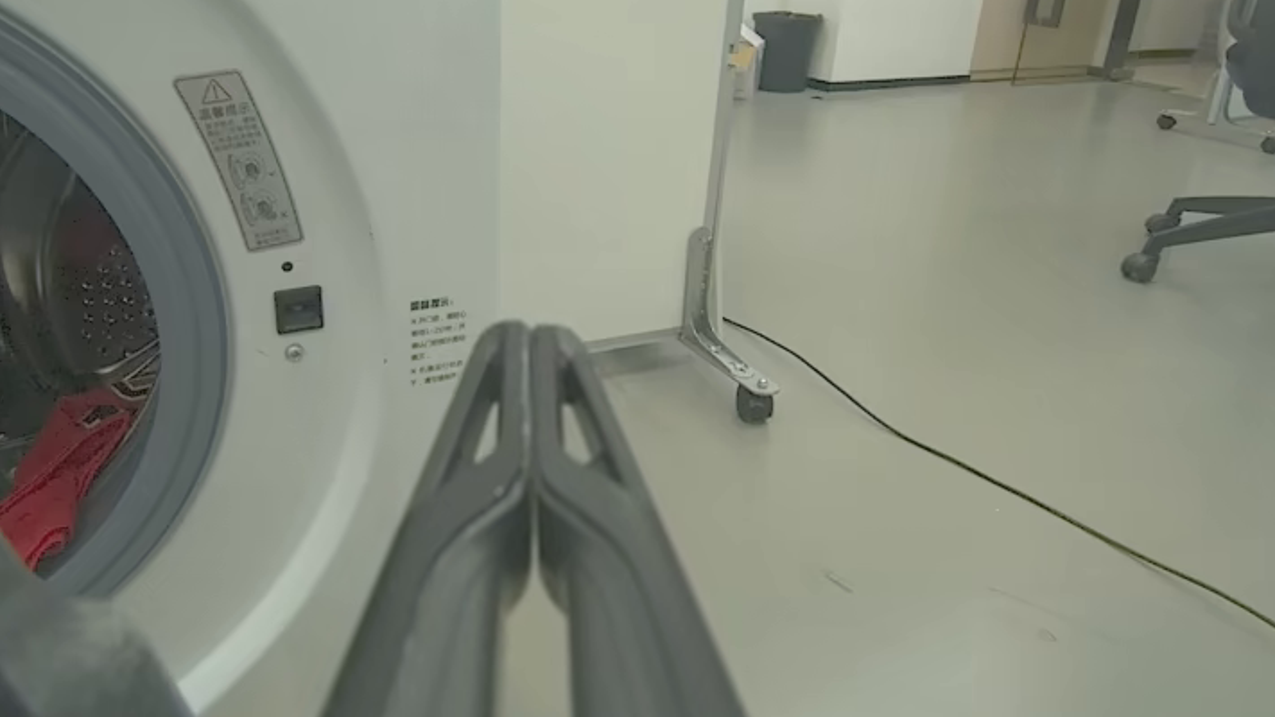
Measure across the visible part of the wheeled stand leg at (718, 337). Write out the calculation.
Actual size: about 22.2 cm
Endpoints: (687, 266), (755, 422)
Size in pixels = sqrt((755 - 687)^2 + (422 - 266)^2) = 170 px
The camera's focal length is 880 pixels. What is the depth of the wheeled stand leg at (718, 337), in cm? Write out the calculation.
Distance from the camera = focal length * actual size / size in pixels = 880 * 22.2 / 170 = 114.9 cm
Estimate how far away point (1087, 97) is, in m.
3.157
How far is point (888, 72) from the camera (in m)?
2.991
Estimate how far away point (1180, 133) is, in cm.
268.7
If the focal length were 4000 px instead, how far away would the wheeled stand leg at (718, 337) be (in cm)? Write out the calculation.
Distance from the camera = focal length * actual size / size in pixels = 4000 * 22.2 / 170 = 522.4 cm
